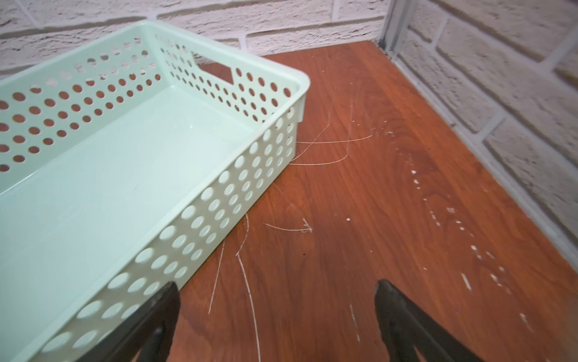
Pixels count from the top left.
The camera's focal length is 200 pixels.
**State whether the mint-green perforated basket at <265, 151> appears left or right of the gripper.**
For the mint-green perforated basket at <265, 151>, it's left.

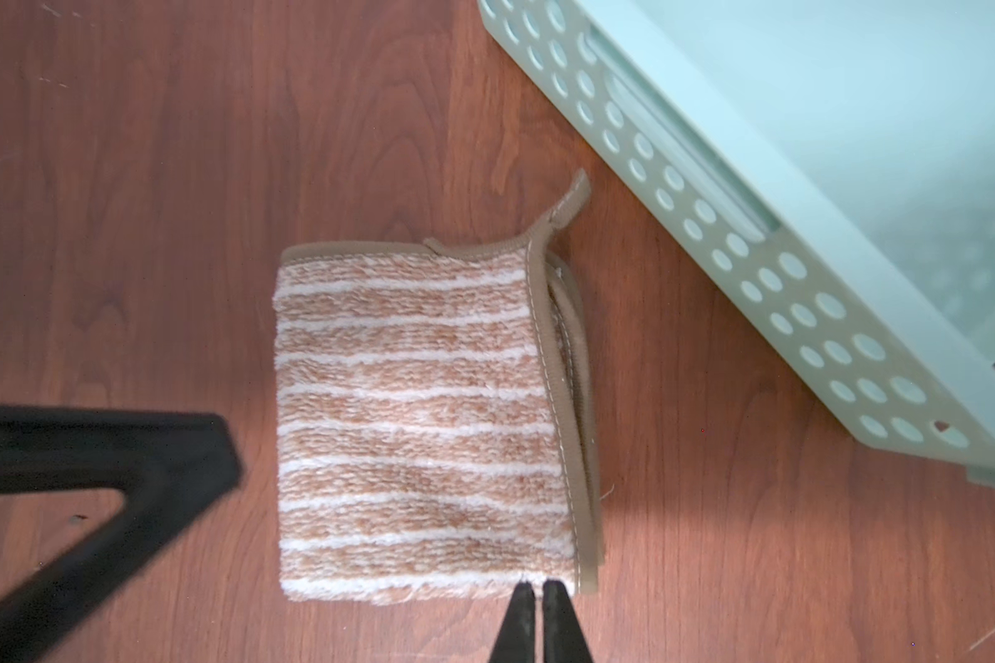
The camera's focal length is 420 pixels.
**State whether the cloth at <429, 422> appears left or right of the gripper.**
For the cloth at <429, 422>, it's left.

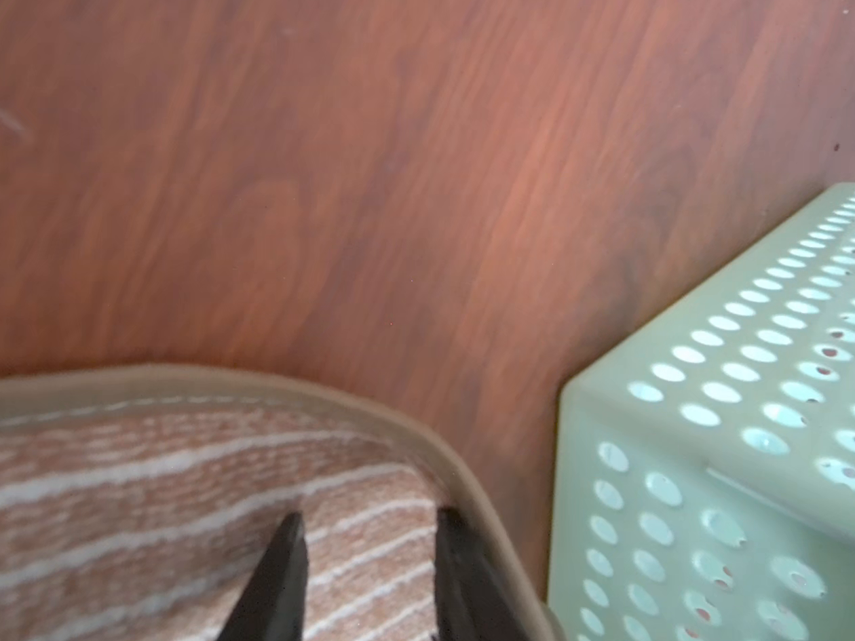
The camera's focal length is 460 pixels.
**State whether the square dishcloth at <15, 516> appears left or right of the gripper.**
For the square dishcloth at <15, 516>, it's left.

